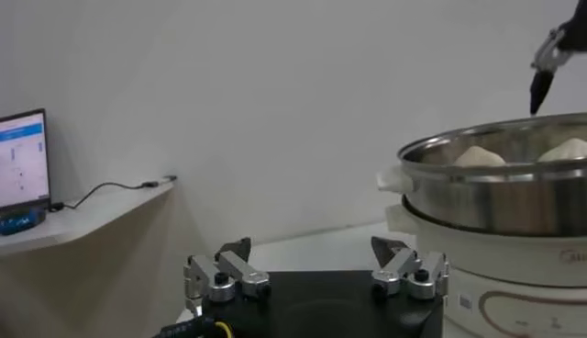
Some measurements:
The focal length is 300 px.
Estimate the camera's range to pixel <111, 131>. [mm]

It's about 749 millimetres away.

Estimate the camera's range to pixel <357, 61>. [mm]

It's about 690 millimetres away.

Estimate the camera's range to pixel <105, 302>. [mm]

It's about 850 millimetres away.

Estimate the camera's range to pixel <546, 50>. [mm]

It's about 400 millimetres away.

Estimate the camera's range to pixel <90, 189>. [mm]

It's about 779 millimetres away.

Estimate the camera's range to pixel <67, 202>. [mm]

It's about 759 millimetres away.

